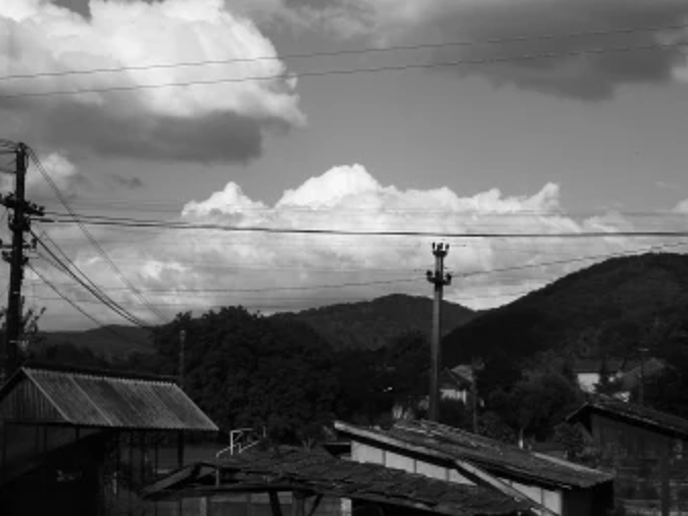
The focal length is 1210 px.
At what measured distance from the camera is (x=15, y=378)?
22692 mm

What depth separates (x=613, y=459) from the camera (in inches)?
1114

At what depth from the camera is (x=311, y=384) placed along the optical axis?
78344 millimetres

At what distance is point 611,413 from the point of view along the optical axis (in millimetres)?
28213

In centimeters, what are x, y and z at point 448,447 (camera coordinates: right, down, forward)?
(210, 383, 2430)

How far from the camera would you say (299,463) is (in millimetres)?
20253

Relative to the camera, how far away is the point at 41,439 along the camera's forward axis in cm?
2417

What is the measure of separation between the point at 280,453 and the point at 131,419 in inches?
181

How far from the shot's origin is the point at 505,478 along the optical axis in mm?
23407

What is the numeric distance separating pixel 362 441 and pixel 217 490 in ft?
20.6

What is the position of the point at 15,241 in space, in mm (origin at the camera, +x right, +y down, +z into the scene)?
(-8110, -390, 30150)

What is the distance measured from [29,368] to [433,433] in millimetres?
9149

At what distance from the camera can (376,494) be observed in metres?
18.9

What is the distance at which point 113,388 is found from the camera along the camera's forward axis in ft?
82.7

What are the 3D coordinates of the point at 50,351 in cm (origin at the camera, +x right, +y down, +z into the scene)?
(-1260, 405, 5216)
